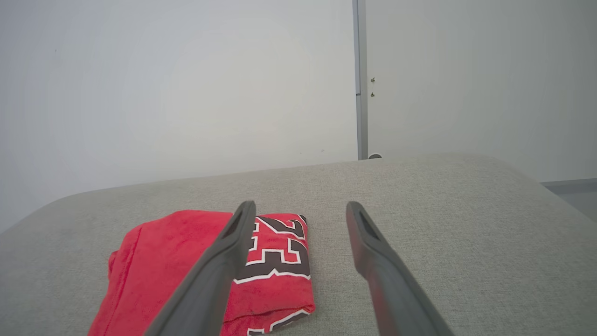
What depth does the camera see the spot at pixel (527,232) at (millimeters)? It's roughly 247 mm from the lens.
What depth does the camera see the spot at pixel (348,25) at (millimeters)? It's roughly 526 mm from the lens.
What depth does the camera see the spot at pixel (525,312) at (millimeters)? It's roughly 179 mm from the lens.
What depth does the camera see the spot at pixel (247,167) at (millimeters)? It's roughly 721 mm from the lens.
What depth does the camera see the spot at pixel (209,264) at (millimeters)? It's roughly 72 mm from the lens.
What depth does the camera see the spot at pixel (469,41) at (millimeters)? It's roughly 549 mm from the lens.
